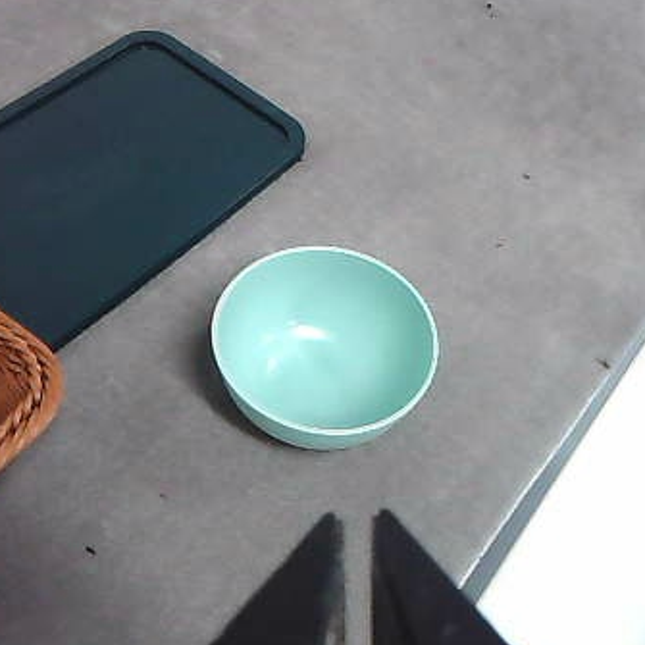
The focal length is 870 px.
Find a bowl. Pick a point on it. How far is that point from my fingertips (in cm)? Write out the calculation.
Where the fingertips would meet: pixel (366, 538), depth ≈ 12.3 cm
Bowl: pixel (326, 337), depth ≈ 51.7 cm
Ahead = object depth - fingertip depth = 51.7 - 12.3 = 39.4 cm
Right of the fingertips ≈ -2.1 cm
Down from the fingertips ≈ -2.4 cm
Distance = √(ahead² + right² + down²) = √(39.4² + (-2.1)² + (-2.4)²) = 39.5 cm
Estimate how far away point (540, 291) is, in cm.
57.1
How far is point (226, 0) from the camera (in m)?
0.689
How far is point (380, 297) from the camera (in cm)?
50.4
